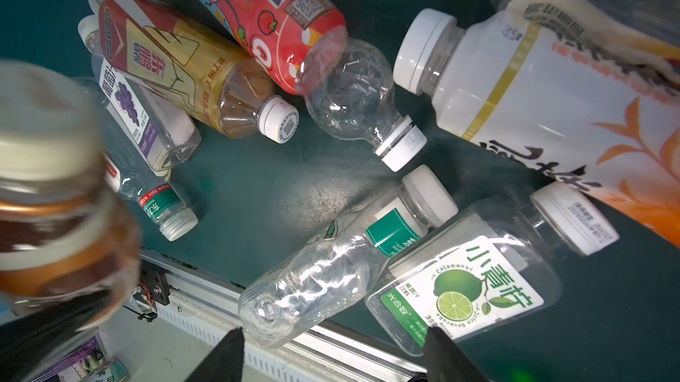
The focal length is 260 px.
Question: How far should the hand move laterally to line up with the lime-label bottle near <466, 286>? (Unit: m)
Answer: right by 0.094 meters

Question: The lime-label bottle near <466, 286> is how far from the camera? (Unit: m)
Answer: ~0.177 meters

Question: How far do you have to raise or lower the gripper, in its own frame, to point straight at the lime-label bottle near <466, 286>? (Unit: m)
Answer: down by 0.038 meters

